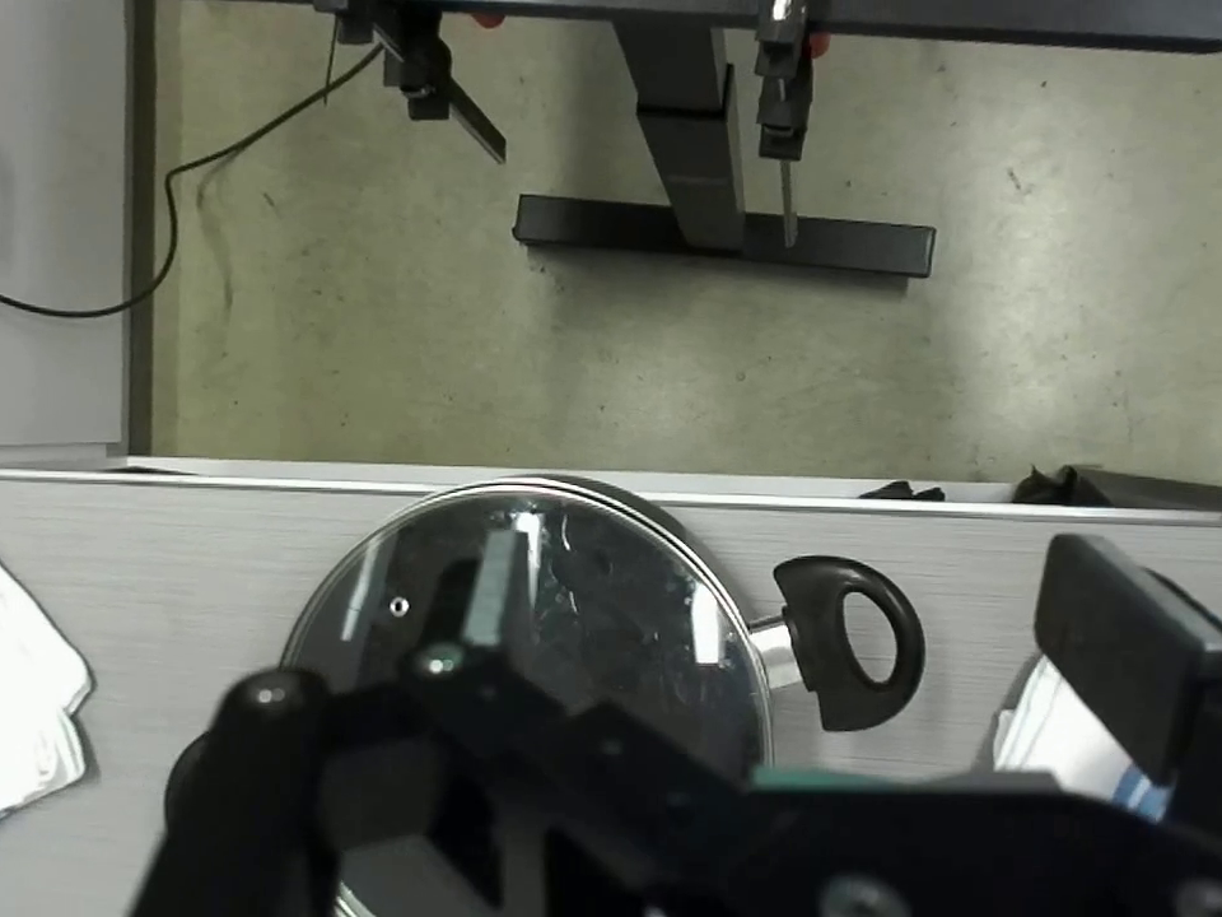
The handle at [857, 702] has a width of 5.9 centimetres.
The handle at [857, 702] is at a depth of 42.6 centimetres.
